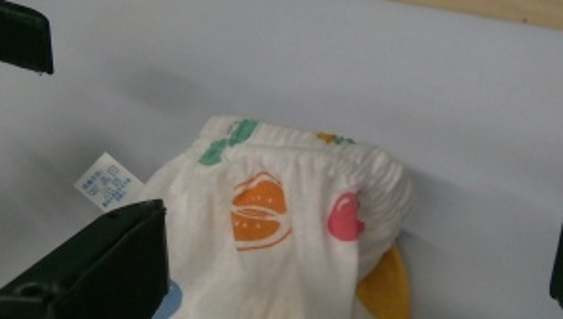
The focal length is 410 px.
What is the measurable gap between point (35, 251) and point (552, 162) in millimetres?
241

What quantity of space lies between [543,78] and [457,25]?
0.055 m

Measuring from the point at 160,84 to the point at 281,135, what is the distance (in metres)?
0.146

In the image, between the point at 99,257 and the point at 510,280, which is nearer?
the point at 99,257

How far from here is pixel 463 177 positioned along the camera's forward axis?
15.5 cm

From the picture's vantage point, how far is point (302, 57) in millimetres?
235

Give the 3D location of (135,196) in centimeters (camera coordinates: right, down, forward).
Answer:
(-6.5, 1.7, 19.2)

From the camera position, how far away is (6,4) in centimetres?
18.0

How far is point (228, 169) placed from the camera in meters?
0.153

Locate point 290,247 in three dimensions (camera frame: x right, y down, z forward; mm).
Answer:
(3, 28, 128)

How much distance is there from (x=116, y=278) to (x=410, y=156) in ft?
0.433

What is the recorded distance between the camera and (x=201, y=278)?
14.9 cm

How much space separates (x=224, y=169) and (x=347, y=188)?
5.3 centimetres

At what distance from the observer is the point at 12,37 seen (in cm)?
17.9

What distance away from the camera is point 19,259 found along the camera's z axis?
21.7 centimetres

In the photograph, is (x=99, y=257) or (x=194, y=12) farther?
(x=194, y=12)

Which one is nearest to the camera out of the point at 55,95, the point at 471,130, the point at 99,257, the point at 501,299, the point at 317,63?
the point at 99,257

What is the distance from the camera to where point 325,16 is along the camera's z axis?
0.250m

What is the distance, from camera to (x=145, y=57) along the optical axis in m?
0.295

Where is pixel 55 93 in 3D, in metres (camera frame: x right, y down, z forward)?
(-0.159, -0.046, 0.309)

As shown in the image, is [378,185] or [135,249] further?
[378,185]

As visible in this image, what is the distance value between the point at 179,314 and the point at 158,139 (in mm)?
115

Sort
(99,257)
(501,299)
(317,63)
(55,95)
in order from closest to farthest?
(99,257) → (501,299) → (317,63) → (55,95)
